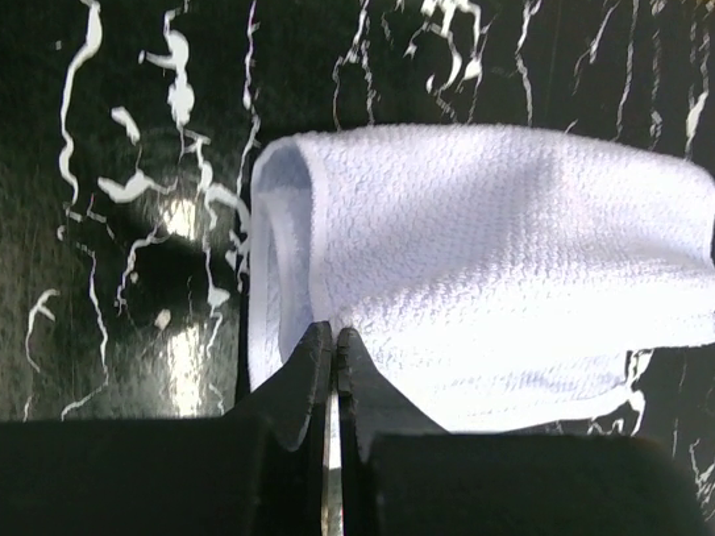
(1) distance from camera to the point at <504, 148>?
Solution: 215 millimetres.
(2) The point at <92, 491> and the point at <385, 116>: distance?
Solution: 198 millimetres.
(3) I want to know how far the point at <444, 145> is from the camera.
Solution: 202 millimetres.
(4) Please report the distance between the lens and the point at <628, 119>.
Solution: 286 millimetres.
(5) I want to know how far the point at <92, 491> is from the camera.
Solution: 31 millimetres.
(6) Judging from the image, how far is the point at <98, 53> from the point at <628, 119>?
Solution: 264 millimetres.
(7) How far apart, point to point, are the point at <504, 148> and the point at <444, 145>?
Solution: 30 millimetres.
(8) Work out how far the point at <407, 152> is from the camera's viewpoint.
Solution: 193 millimetres.
